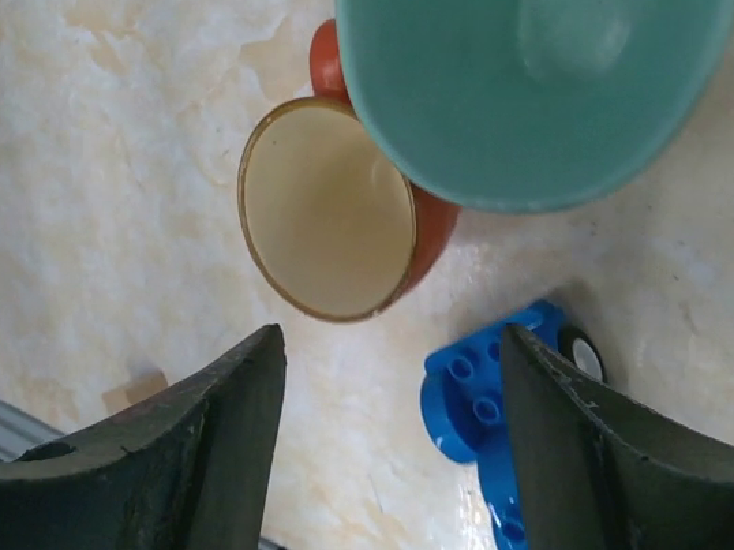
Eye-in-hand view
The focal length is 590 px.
To keep clear of the teal cup seen at (539, 44), which way should the gripper head, right or left, from the camera's view?
left
Tearing strips off a print of this image starting at its bottom, which of the teal cup seen at (539, 44) or the small brown cup seen at (334, 210) is torn away first?
the small brown cup
Cropping steadily from the right border, which object starts losing pixels first: the teal cup seen at (539, 44) or the small brown cup seen at (334, 210)?
the teal cup
